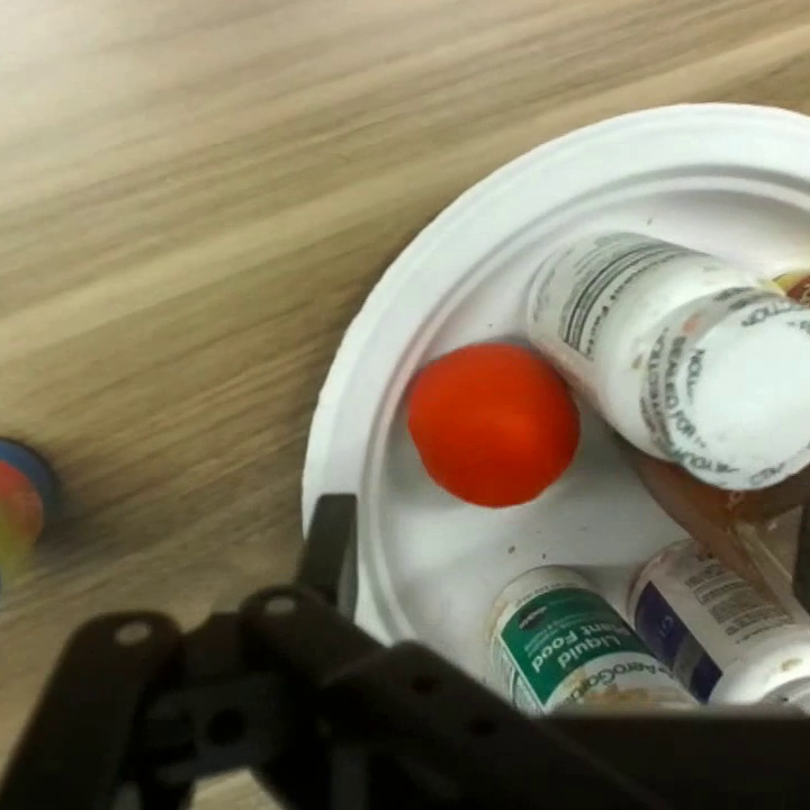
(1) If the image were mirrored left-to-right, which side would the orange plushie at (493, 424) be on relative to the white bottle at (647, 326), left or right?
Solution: right
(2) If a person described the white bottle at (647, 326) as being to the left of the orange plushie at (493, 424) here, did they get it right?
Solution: no
